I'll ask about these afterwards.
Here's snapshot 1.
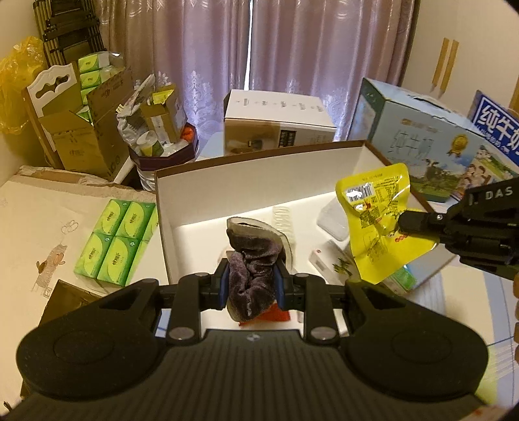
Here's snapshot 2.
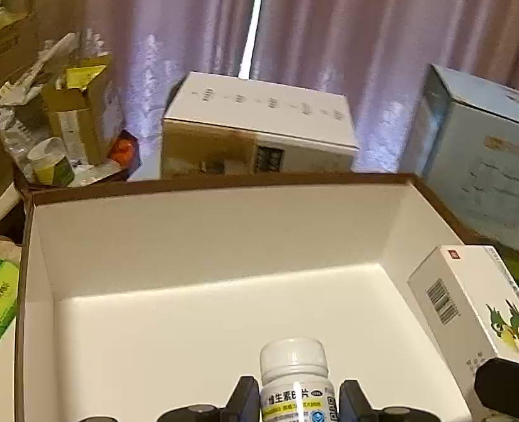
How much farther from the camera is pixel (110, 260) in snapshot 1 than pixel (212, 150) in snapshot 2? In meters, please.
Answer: 0.074
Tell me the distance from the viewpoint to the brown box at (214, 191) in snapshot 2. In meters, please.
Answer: 0.378
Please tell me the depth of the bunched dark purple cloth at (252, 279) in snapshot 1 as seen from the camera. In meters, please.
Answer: 0.132
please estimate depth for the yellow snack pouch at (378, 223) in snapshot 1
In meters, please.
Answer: 0.193
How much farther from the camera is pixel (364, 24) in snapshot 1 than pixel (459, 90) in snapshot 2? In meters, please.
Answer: 0.456
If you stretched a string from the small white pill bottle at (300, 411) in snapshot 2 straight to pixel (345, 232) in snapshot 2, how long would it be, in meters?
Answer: 0.326
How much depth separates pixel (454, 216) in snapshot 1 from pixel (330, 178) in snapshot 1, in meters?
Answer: 0.293
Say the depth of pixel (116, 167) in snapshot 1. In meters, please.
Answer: 0.915
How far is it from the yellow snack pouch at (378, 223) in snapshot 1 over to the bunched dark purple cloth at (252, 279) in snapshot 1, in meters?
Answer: 0.129
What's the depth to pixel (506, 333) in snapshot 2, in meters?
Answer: 0.161
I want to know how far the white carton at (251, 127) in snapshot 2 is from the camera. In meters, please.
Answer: 0.422
